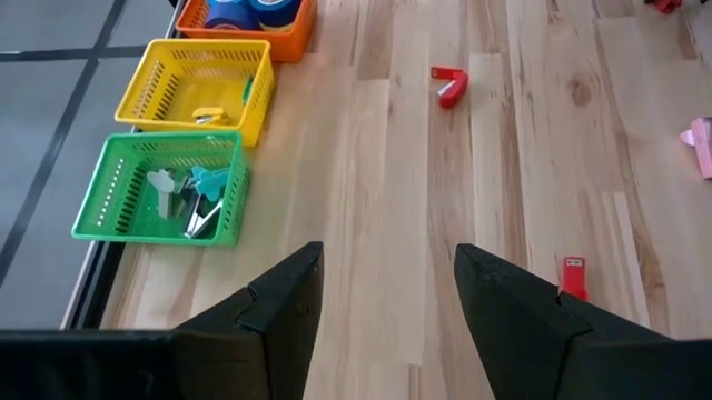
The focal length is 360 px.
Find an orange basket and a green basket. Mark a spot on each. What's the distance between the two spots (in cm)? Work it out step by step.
Orange basket: at (290, 40), depth ≈ 40.3 cm
Green basket: at (117, 218), depth ≈ 37.2 cm
Difference across the image ≈ 26.5 cm
Depth difference = 40.3 - 37.2 = 3.1 cm
Straight-line distance = √(difference across the image² + depth difference²) = √(26.5² + 3.1²) = 26.7 cm
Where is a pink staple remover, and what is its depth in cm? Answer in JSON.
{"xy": [695, 137], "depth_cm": 32.1}
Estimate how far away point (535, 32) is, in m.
0.405
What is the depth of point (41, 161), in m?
1.592
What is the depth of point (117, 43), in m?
1.801
